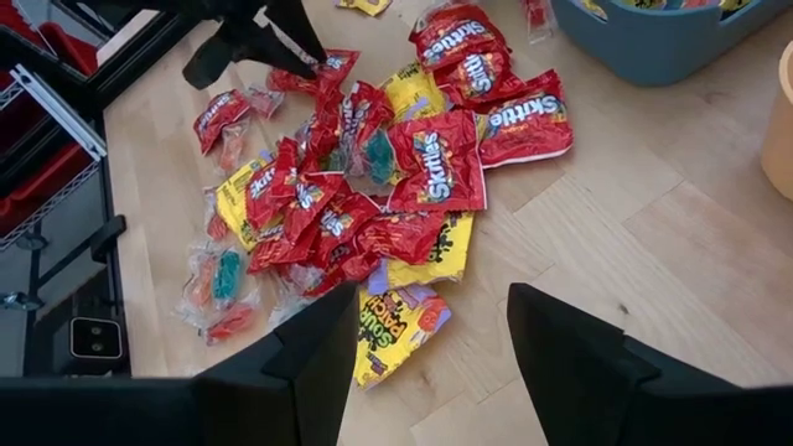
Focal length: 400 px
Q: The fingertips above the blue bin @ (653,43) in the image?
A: No.
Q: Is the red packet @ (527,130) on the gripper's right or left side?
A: Right.
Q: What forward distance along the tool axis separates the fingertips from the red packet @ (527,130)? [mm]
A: 205 millimeters.
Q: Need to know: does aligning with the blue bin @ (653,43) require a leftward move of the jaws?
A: No.
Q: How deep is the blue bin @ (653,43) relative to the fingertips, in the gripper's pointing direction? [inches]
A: 6 inches.
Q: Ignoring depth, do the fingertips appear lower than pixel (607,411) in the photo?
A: No.
